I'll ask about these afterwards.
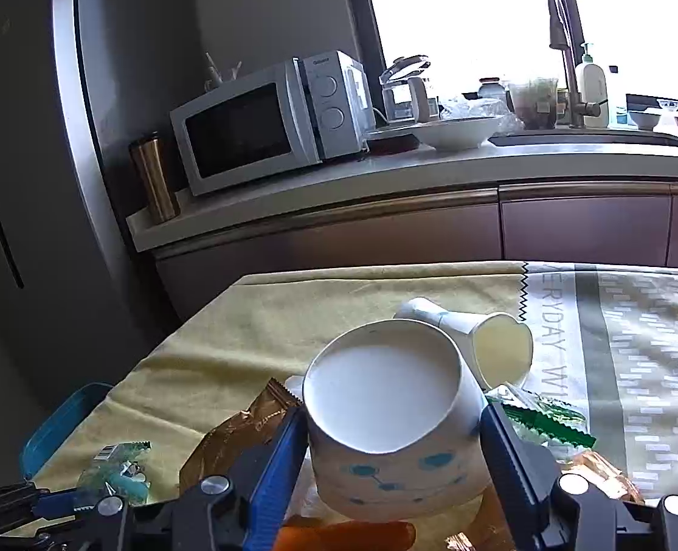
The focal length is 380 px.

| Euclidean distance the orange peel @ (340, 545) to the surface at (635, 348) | 23.9 cm |
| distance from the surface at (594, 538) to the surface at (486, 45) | 129.6 cm |
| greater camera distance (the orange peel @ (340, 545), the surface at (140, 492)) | The surface at (140, 492) |
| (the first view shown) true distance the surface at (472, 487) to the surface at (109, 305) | 85.3 cm |
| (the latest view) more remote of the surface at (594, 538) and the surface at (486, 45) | The surface at (486, 45) |
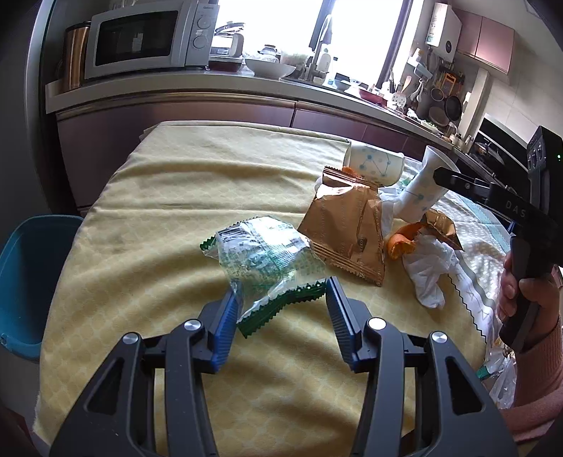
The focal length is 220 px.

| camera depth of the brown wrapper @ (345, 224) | 18.1 cm |
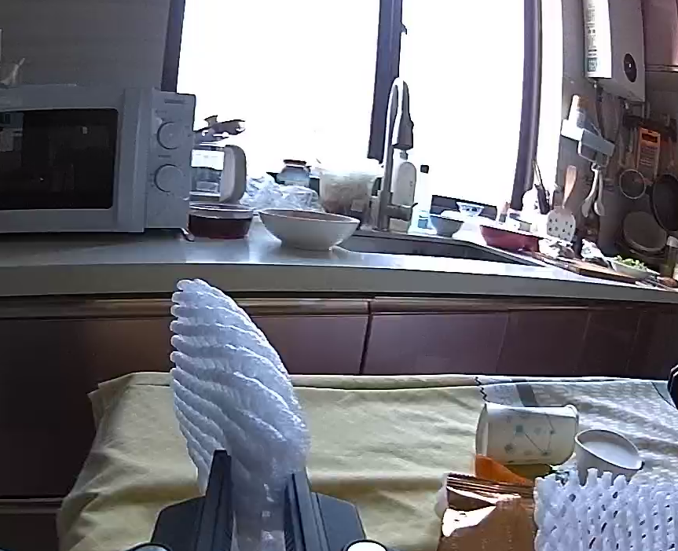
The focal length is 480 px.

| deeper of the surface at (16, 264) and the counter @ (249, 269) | The counter @ (249, 269) |
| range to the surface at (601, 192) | 176.0 cm |
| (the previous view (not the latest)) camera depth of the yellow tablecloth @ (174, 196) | 18.9 cm |
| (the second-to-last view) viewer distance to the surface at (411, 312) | 15.3 cm |
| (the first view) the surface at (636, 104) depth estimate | 84.2 cm |
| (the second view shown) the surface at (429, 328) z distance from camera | 14.3 cm |
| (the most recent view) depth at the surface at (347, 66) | 139.6 cm |
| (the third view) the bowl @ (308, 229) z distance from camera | 83.3 cm |
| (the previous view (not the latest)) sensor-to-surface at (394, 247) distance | 19.0 cm |
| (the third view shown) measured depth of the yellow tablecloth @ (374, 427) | 42.2 cm |
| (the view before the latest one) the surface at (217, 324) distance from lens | 7.6 cm |
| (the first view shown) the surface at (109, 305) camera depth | 73.9 cm |
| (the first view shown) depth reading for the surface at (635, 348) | 20.5 cm |
